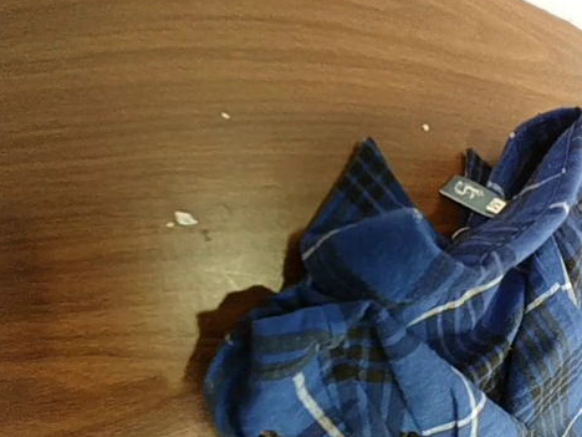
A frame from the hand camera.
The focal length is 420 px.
| point (246, 162) depth (centimetres) | 17.6 |
| more distant: point (560, 268) or point (271, 301) | point (560, 268) |
| estimated depth of the plaid shirt at (461, 346) (centimetres) | 18.8 |
| camera-to-point (189, 96) distance (centimetres) | 17.0 |
| farther from camera (point (52, 286) vs point (258, 26)) | point (258, 26) |
| point (371, 171) distance from viewpoint (centimetres) | 19.2 |
| d(point (258, 26), the plaid shirt at (461, 346)) (centimetres) | 18.6 |
